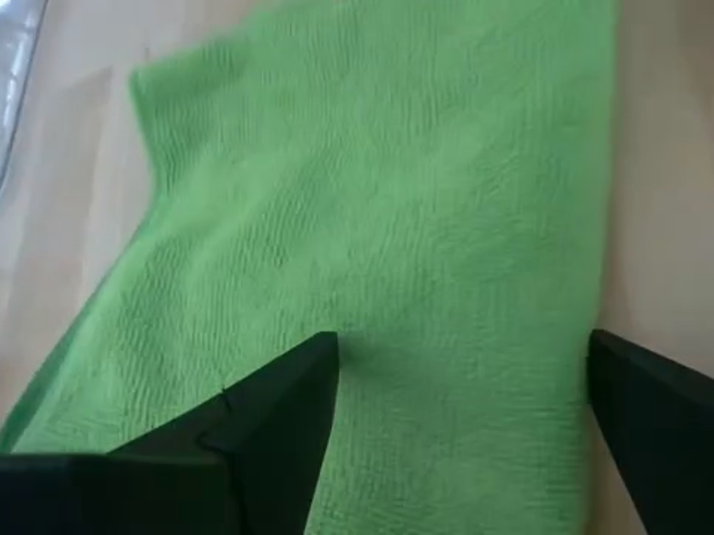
Q: Move the end effector until it points at the cloth located at [387, 223] — how far in each direction, sideways and vertical? [inches]
A: 1 left, then 1 up
